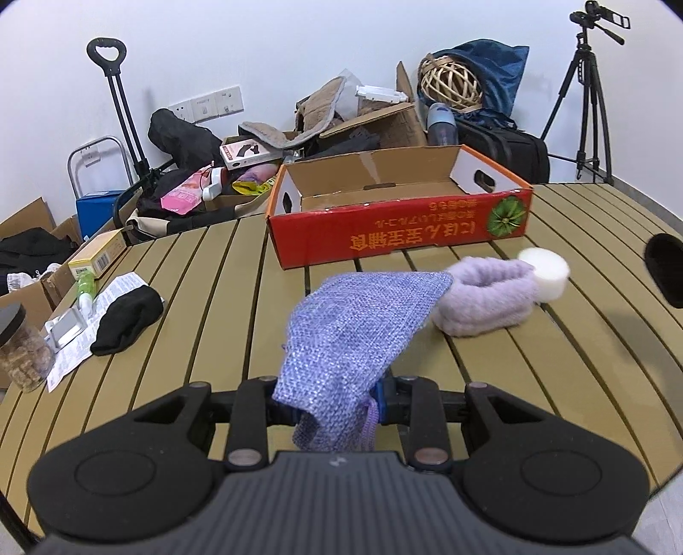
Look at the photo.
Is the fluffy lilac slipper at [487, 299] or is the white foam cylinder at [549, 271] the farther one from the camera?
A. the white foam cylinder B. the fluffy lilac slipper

A. the white foam cylinder

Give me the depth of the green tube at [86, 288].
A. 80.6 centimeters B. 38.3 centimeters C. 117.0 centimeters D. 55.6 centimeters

B. 38.3 centimeters

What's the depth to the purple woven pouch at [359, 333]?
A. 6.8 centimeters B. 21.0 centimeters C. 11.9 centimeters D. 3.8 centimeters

C. 11.9 centimeters

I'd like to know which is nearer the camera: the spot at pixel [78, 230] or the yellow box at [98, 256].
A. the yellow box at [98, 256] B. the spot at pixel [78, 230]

A. the yellow box at [98, 256]

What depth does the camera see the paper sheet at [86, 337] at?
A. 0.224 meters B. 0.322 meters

B. 0.322 meters

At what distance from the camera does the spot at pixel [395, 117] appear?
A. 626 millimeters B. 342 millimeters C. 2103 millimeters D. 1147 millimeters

A. 626 millimeters

